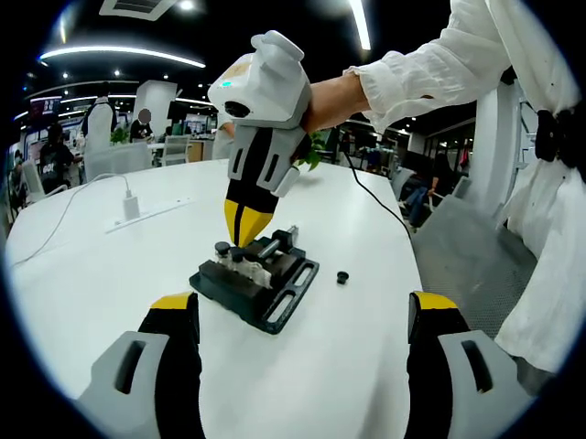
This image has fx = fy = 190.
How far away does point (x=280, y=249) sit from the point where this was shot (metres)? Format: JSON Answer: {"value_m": 0.301}
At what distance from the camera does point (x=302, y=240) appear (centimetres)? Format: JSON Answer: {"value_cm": 39.9}
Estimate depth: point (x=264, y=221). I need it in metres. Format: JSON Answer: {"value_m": 0.193}
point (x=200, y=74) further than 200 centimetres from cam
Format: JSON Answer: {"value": true}
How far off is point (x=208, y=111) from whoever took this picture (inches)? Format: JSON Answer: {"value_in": 194.5}
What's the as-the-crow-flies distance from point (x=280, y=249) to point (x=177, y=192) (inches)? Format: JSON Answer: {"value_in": 18.6}
